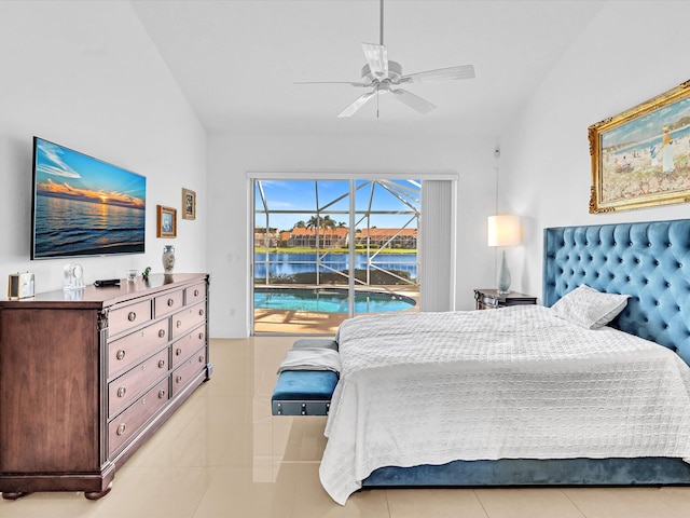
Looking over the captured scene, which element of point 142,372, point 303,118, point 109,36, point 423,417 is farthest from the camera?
point 303,118

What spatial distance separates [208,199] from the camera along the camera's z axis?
215 inches

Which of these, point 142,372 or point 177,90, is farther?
point 177,90

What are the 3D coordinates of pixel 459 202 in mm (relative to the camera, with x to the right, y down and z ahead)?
(1446, -713, 5523)

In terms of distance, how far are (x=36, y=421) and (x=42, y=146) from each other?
55.1 inches

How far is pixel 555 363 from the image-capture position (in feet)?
7.25

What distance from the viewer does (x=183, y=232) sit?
469cm

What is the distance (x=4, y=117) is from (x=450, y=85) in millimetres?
3747

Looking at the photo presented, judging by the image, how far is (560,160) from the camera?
408 cm

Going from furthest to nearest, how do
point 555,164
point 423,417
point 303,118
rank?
1. point 303,118
2. point 555,164
3. point 423,417

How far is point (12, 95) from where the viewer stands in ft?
7.36

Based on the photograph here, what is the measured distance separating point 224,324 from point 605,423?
4.38 meters

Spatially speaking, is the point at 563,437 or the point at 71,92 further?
the point at 71,92

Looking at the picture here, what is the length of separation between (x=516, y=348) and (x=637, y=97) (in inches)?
79.8

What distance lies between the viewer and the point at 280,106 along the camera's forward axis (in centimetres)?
481

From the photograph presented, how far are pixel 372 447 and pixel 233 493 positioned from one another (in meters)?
0.73

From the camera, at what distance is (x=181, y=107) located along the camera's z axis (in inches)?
179

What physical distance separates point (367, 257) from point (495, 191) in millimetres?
1841

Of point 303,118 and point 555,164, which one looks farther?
point 303,118

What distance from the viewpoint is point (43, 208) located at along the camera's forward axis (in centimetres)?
239

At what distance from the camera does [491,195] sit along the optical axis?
5.52 meters

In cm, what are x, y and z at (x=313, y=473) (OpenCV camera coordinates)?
(-17, 114, 233)

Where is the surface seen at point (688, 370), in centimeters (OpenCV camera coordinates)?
(177, 58, 226)
